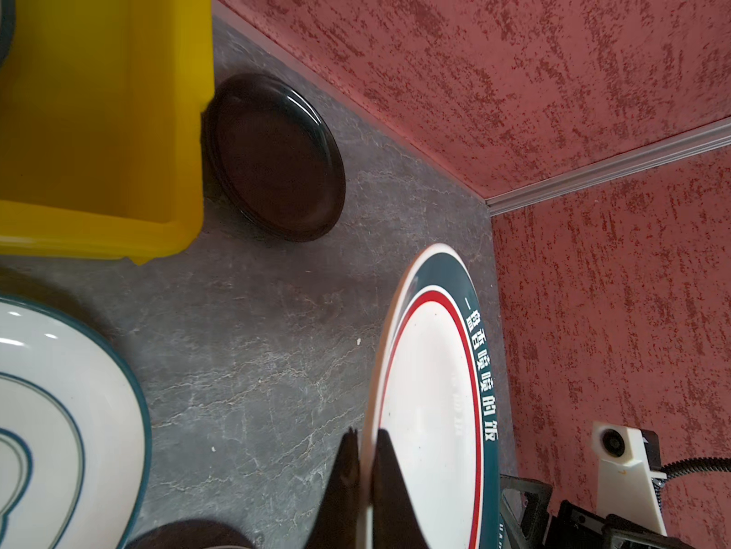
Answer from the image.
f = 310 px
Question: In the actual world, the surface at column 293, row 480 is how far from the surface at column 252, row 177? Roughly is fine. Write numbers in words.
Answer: Two hundred fifty-three millimetres

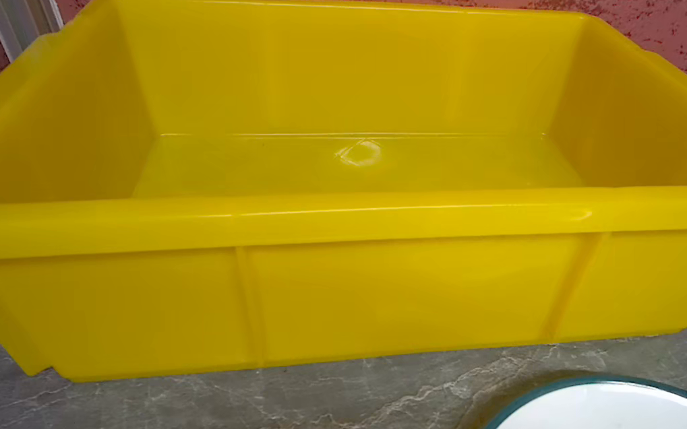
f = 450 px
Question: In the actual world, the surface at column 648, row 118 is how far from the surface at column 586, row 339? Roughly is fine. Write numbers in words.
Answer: One hundred forty-six millimetres

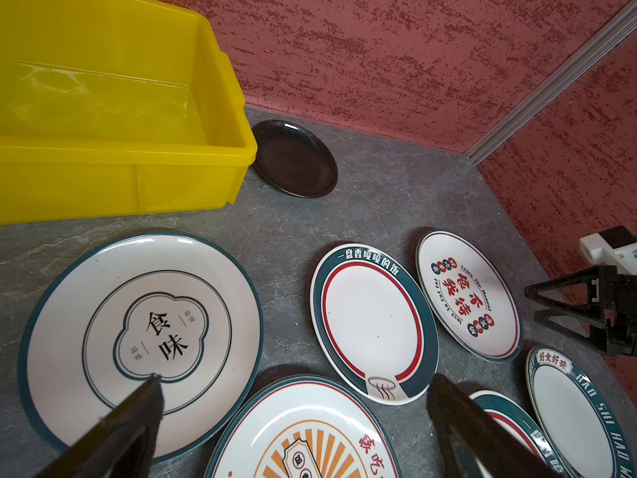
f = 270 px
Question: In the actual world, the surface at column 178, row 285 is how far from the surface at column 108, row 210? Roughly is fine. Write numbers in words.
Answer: Ninety-five millimetres

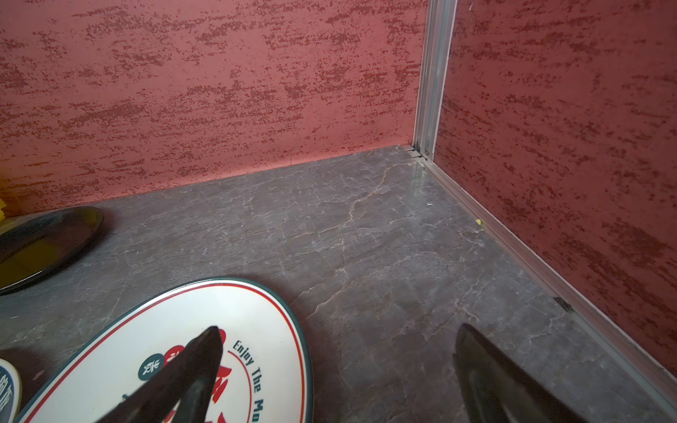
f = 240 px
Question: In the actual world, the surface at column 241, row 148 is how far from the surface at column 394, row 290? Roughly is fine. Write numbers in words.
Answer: Three hundred sixty-four millimetres

